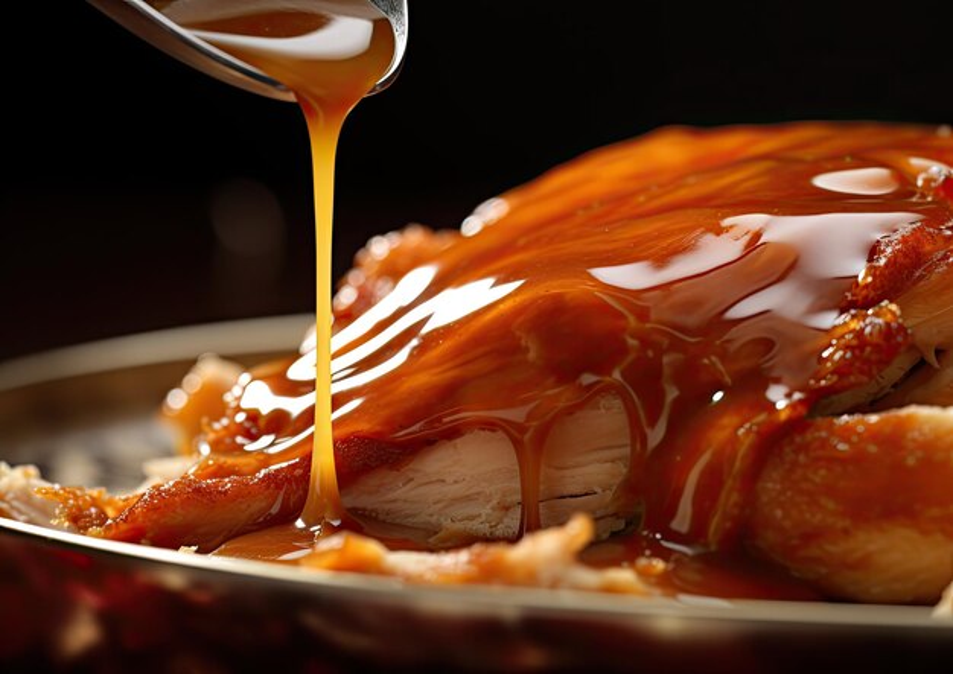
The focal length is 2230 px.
- Would you say the shredded meat piece @ [484, 560] sits under 20 centimetres away from the camera?
- nope
- Point [943, 495] and the shredded meat piece @ [484, 560]: distance?
- Close to 8.9 centimetres.
- Give me the range from the camera to point [943, 495].
- Depth: 41.4 centimetres.
- Distance from camera to point [449, 341]: does it exceed 20 centimetres?
- yep
- Could you estimate how far point [667, 216] is from the camera?
- The depth is 47.7 centimetres.
- What depth would a depth sensor at the camera report for point [755, 437]?
- The camera is 42.3 centimetres from point [755, 437].
- What's the 3D distance point [449, 341] to point [755, 437]?
- About 7.3 centimetres, straight-line.
